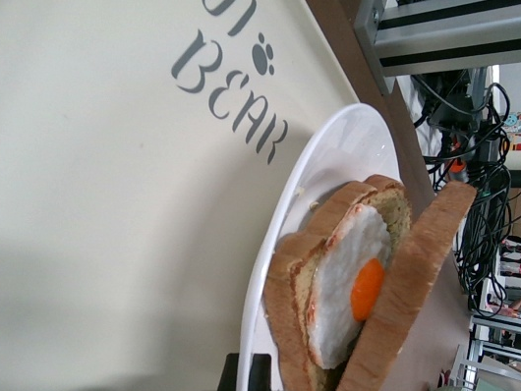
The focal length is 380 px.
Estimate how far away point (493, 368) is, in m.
0.943
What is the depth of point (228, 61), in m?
0.172
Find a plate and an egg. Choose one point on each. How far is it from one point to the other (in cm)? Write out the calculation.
Plate: at (352, 148), depth ~ 20.4 cm
Egg: at (348, 279), depth ~ 18.7 cm
Offset in the image plane ~ 6.8 cm
Depth offset = 20.4 - 18.7 = 1.7 cm
Distance = sqrt(offset in the image plane**2 + depth offset**2) = sqrt(6.8**2 + 1.7**2) = 7.0 cm
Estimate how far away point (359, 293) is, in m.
0.192
